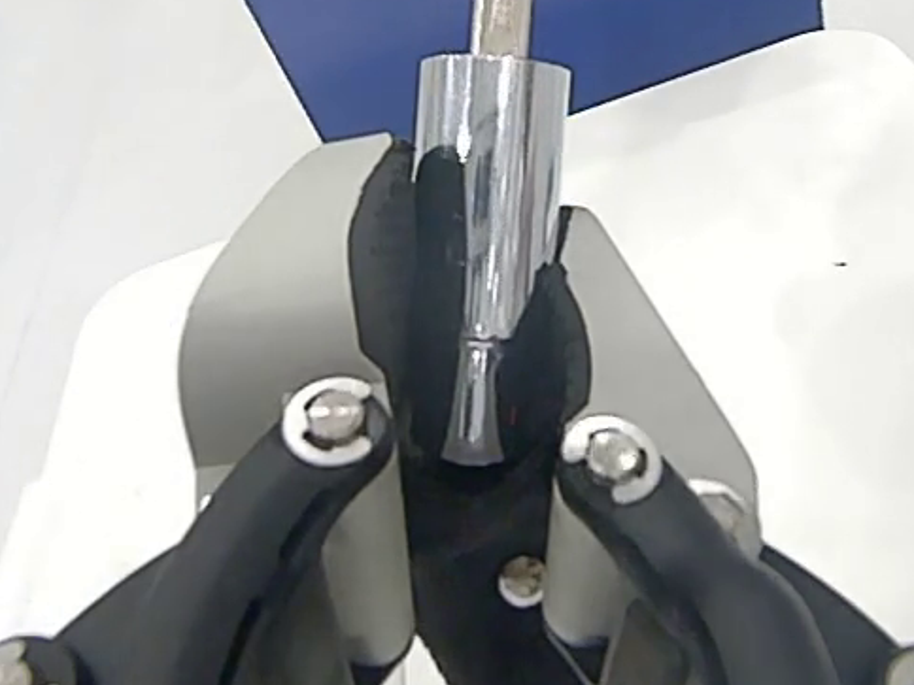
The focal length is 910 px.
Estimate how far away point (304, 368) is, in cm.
9.3
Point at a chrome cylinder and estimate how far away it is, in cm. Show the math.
Position in the image: (495, 112)
Edges: (462, 461), (496, 57)
Apparent size = √((496 - 462)² + (461 - 57)²) = 405 px
Real size ≈ 5.0 cm
Distance from the camera = focal length · real size / apparent size = 910 · 5.0 / 405 = 11.2 cm
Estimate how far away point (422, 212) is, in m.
0.117
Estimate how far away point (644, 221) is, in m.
0.551
